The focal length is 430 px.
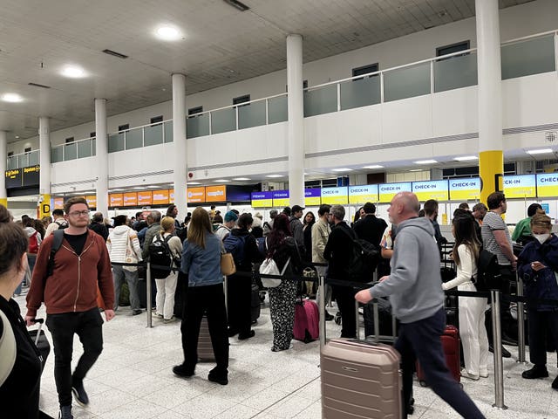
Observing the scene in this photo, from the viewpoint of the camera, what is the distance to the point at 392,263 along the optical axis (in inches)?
118

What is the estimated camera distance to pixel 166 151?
55.5ft

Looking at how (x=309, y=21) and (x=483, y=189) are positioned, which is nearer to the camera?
(x=483, y=189)

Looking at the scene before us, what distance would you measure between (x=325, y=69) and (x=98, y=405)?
13765 mm

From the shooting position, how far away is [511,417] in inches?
135

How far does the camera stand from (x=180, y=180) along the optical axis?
53.2 ft

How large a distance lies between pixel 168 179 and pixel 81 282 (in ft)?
45.9

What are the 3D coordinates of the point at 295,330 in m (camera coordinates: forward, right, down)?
(5.68, 0.21, 1.60)

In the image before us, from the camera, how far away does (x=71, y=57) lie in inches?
583

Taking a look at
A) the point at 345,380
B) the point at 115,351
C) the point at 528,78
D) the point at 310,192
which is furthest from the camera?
the point at 310,192

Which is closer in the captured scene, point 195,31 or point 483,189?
point 483,189

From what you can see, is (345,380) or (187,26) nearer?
(345,380)

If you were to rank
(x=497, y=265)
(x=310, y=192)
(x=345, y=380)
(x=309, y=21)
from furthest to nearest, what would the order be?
(x=310, y=192) → (x=309, y=21) → (x=497, y=265) → (x=345, y=380)

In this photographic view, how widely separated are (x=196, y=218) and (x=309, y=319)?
88.8 inches

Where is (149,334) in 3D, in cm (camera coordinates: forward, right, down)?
(618, -186, 180)

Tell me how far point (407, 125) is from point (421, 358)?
30.2ft

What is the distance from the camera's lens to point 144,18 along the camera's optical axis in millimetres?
11992

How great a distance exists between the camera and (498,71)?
9.58 m

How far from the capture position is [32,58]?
1493 centimetres

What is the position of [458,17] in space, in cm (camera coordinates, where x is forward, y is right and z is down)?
(1229, 513, -551)

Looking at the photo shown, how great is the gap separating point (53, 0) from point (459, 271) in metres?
11.6

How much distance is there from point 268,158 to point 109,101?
34.8ft

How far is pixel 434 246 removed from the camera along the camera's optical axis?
296cm
